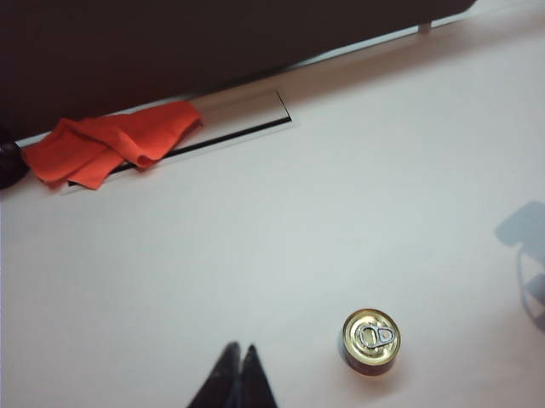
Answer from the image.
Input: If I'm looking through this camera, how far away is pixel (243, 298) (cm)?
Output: The distance between the lens and pixel (243, 298) is 45.7 centimetres.
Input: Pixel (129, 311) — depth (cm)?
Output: The picture puts pixel (129, 311) at a depth of 46.7 centimetres.
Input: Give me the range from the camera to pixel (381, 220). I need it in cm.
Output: In camera coordinates, pixel (381, 220) has a depth of 50.0 centimetres.
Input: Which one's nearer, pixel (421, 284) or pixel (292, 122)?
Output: Of the two, pixel (421, 284) and pixel (292, 122), the one nearest the camera is pixel (421, 284).
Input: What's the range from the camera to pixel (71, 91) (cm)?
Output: The camera is separated from pixel (71, 91) by 63.5 centimetres.
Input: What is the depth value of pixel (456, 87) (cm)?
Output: Pixel (456, 87) has a depth from the camera of 64.7 centimetres.
